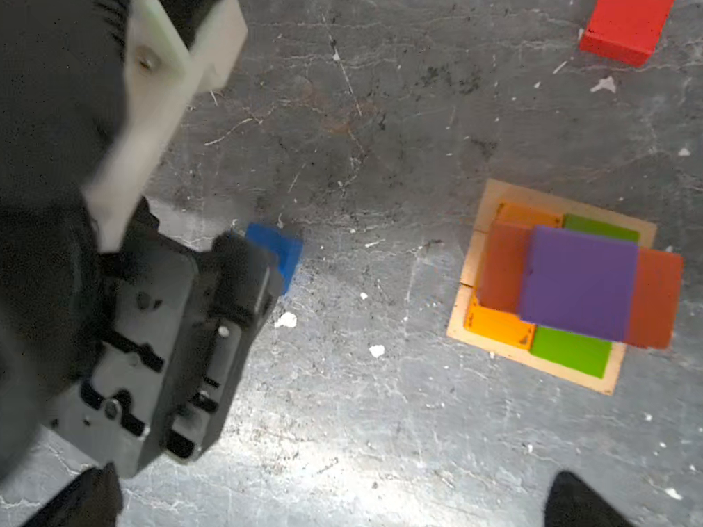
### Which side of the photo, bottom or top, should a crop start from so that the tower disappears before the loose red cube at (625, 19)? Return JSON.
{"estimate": "bottom"}

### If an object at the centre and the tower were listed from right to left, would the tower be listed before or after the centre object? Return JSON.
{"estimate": "before"}

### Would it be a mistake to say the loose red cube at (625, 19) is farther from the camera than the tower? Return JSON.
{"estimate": "no"}

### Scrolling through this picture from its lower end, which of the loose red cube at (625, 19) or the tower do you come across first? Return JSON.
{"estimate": "the tower"}

